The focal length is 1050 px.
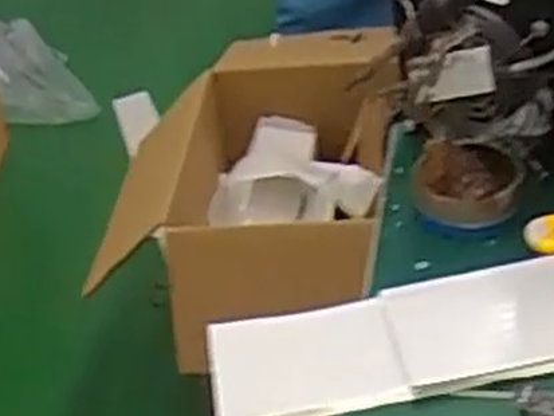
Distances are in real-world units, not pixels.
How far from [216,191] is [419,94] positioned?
99.6 centimetres

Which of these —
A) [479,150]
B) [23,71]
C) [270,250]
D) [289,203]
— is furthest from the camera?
[23,71]

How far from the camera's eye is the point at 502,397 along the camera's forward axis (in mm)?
541

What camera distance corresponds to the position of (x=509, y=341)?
56.4 centimetres

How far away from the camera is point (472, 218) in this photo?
2.071 ft

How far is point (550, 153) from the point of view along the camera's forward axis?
65.9 cm

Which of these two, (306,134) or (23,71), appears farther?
(23,71)

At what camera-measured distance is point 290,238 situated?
1.266 metres

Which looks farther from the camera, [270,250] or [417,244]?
[270,250]

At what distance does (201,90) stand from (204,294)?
1.319 ft

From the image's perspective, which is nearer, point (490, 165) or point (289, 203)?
point (490, 165)

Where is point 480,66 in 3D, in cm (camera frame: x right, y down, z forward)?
(11.6, -8.1, 59.4)

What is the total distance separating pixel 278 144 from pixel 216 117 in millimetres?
108

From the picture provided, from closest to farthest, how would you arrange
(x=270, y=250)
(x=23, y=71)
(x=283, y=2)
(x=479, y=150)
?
(x=479, y=150)
(x=270, y=250)
(x=283, y=2)
(x=23, y=71)

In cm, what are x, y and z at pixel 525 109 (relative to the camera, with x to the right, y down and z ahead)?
(16.3, -6.5, 68.9)

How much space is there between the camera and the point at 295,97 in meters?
1.562

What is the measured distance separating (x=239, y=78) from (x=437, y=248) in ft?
3.231

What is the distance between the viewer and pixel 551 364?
55.1 cm

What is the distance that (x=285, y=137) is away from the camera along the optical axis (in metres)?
1.591

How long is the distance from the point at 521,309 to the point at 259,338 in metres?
0.146

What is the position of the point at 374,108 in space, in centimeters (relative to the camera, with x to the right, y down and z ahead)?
(14.0, -14.3, 149.3)

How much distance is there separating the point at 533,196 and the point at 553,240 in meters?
0.036

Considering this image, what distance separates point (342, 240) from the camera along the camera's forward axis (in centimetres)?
123.4
